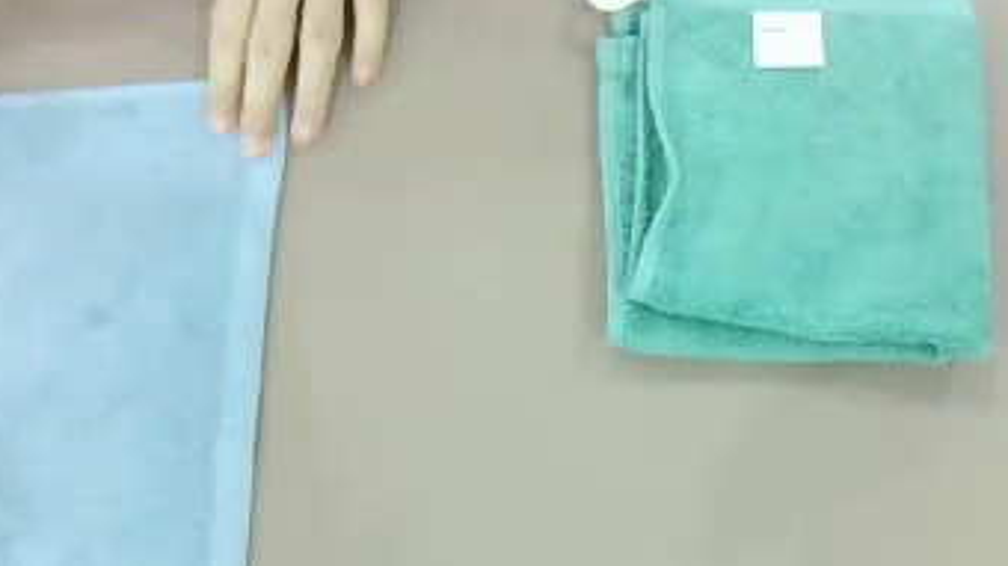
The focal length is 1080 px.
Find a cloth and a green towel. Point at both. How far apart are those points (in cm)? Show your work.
Cloth: at (13, 321), depth ≈ 50.8 cm
Green towel: at (796, 214), depth ≈ 46.7 cm
Difference across the image ≈ 39.8 cm
Depth difference = 50.8 - 46.7 = 4.1 cm
Distance = √(difference across the image² + depth difference²) = √(39.8² + 4.1²) = 40.0 cm
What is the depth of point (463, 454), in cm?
49.2
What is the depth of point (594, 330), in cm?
49.4
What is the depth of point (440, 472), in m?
0.49
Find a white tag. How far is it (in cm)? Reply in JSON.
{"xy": [790, 40], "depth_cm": 47.8}
